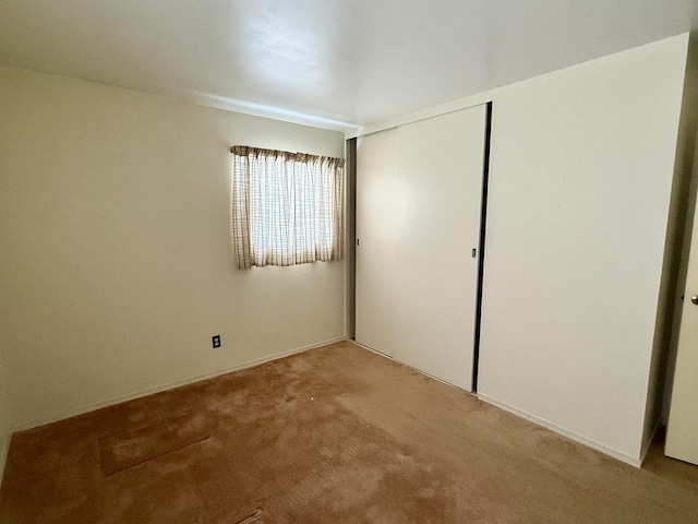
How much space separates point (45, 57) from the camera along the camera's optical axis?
6.61 ft

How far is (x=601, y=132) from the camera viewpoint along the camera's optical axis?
6.61 ft

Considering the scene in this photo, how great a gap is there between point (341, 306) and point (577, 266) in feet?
7.89

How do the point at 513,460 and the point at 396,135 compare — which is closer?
the point at 513,460

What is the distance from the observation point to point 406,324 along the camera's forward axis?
334 centimetres

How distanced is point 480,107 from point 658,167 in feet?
3.87

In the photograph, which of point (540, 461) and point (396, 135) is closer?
point (540, 461)

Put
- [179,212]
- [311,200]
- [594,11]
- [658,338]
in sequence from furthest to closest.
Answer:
[311,200] → [179,212] → [658,338] → [594,11]

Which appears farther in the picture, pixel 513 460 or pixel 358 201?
pixel 358 201

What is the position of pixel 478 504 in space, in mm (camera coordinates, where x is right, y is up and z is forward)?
(643, -1206, 1737)

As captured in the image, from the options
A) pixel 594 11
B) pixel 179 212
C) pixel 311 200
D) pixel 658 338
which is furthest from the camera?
pixel 311 200

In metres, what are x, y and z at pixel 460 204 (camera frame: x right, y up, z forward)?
(0.89, 0.45, 2.77)

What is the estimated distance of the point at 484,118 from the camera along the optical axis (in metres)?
2.56

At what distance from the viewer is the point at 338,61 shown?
6.73 ft

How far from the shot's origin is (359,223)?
12.4 ft

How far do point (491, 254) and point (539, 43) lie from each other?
1.34 metres

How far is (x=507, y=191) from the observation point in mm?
2467

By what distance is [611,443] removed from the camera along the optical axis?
2.09m

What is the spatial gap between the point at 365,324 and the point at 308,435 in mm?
1656

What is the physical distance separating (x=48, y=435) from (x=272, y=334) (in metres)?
1.73

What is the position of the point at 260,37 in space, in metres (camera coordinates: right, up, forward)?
(-0.45, 1.14, 1.78)

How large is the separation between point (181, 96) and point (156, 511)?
2697 millimetres

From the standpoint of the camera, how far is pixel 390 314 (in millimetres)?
3500
